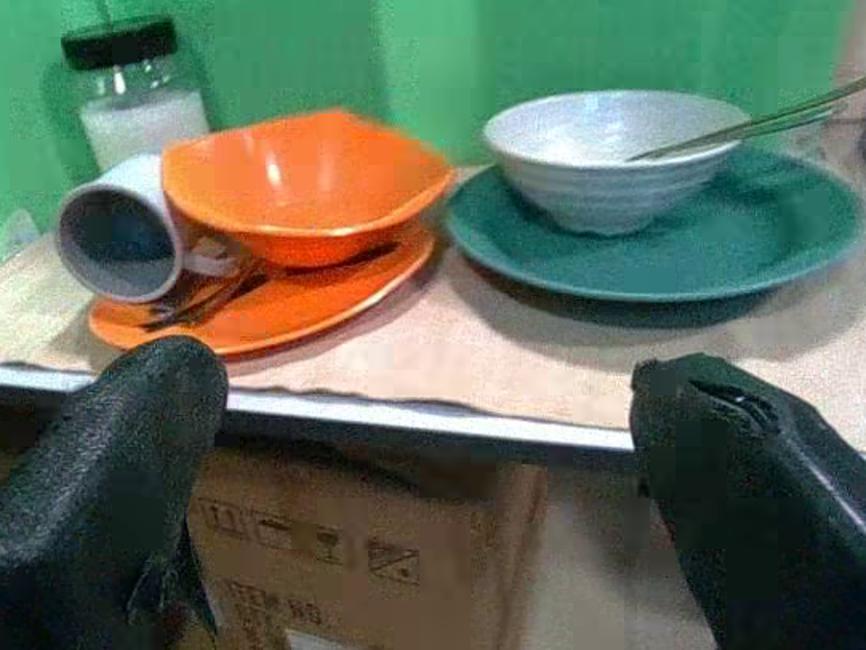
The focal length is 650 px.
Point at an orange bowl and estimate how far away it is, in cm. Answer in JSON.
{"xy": [316, 189], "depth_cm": 48.0}
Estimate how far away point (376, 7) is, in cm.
50.7
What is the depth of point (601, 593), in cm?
88.0
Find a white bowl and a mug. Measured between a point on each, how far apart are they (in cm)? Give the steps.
White bowl: pixel (562, 146), depth: about 45.7 cm
Mug: pixel (124, 242), depth: about 42.1 cm
Offset in the image plane: about 30.3 cm
Depth offset = 45.7 - 42.1 = 3.6 cm
Distance = sqrt(offset in the image plane^2 + depth offset^2) = sqrt(30.3^2 + 3.6^2) = 30.5 cm
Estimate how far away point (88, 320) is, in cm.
41.4
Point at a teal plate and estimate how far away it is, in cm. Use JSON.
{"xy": [775, 218], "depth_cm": 37.1}
